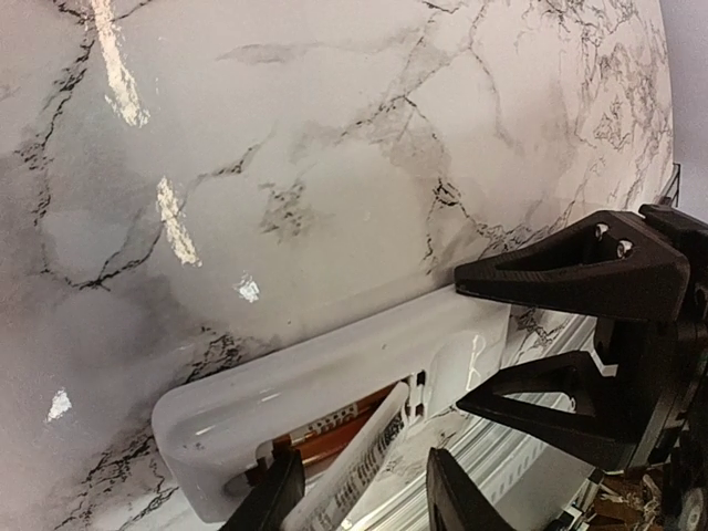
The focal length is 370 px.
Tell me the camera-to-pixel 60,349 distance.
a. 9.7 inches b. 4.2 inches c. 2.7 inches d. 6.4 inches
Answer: c. 2.7 inches
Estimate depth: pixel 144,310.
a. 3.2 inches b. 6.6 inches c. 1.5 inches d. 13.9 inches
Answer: a. 3.2 inches
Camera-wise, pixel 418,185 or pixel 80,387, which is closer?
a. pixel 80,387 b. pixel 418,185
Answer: a. pixel 80,387
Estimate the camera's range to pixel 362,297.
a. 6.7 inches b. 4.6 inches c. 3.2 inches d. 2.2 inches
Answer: b. 4.6 inches
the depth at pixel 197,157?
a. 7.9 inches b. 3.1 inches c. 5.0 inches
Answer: b. 3.1 inches
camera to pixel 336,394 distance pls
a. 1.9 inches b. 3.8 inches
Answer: b. 3.8 inches
